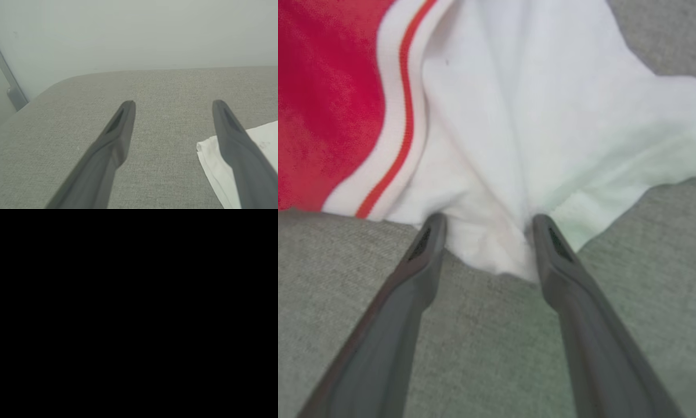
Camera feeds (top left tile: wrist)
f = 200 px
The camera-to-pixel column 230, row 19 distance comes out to 0.495 m.
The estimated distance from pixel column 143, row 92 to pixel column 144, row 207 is 0.214 m.
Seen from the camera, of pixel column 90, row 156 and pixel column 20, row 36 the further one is pixel column 20, row 36.
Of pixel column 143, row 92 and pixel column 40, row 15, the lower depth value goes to pixel column 143, row 92.
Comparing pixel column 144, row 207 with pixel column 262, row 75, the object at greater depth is pixel column 262, row 75.
